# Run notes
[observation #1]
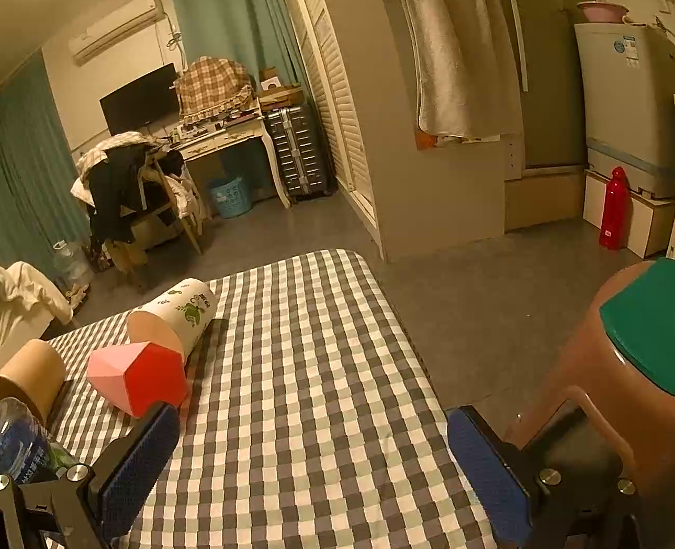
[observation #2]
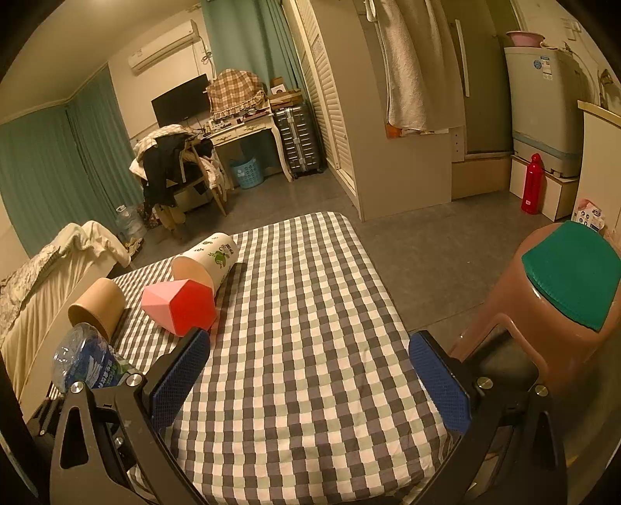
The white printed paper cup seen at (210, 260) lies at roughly 0.27 metres from the camera.
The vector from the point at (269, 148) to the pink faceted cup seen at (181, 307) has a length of 2.45 metres.
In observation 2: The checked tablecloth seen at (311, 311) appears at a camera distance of 0.24 metres.
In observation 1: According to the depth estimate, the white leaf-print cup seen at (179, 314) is 0.26 metres from the camera.
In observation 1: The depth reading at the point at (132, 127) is 2.10 metres.
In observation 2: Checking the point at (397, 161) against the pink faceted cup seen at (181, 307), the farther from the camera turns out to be the point at (397, 161).
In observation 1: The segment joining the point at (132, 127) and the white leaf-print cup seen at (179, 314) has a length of 2.73 metres.
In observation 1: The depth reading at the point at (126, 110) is 2.02 metres.
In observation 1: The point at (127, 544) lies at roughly 0.12 metres from the camera.
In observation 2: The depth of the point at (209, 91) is 1.87 metres.
